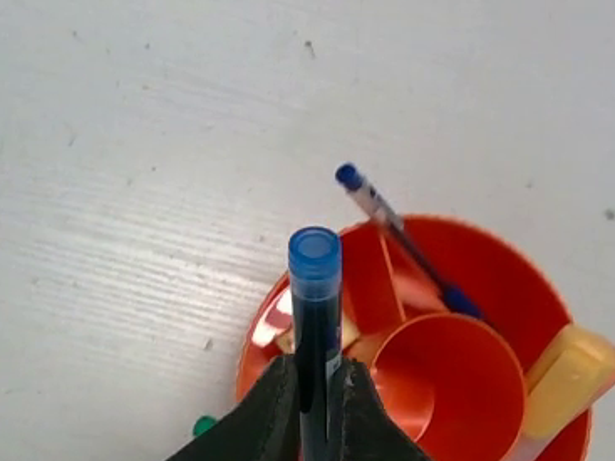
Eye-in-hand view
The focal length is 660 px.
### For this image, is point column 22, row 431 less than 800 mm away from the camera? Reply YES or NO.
YES.

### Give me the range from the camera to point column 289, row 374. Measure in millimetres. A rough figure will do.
Point column 289, row 374 sits 129 mm from the camera.

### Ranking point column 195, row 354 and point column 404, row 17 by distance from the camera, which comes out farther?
Comparing how far point column 195, row 354 and point column 404, row 17 are from the camera, the farther is point column 404, row 17.

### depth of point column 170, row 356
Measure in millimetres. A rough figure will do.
The camera depth at point column 170, row 356 is 333 mm.

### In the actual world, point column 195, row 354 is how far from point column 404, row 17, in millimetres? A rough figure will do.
Point column 404, row 17 lies at a distance from point column 195, row 354 of about 232 mm.

